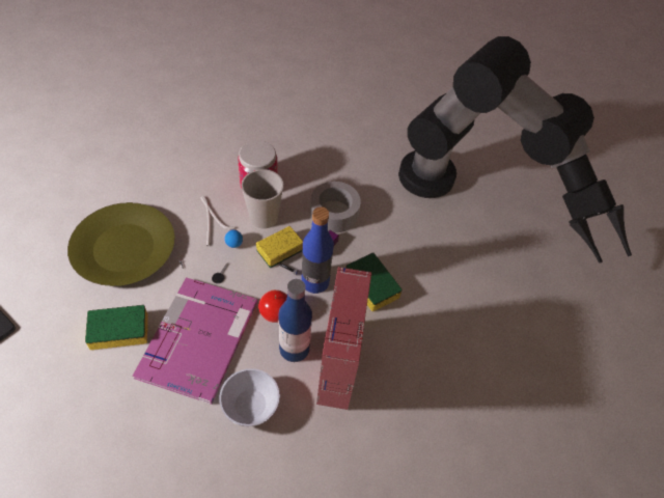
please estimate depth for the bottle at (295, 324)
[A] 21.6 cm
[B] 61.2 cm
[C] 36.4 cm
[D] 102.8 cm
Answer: D
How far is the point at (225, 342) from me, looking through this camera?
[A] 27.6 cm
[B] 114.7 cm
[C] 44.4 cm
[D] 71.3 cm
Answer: B
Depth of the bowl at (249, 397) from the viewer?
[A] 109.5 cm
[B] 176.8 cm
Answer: A
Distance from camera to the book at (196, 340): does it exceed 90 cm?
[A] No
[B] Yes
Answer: B
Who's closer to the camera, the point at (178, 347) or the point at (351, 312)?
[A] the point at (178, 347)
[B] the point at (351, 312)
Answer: B
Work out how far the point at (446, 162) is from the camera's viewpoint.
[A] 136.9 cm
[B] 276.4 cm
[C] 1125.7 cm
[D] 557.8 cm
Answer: A
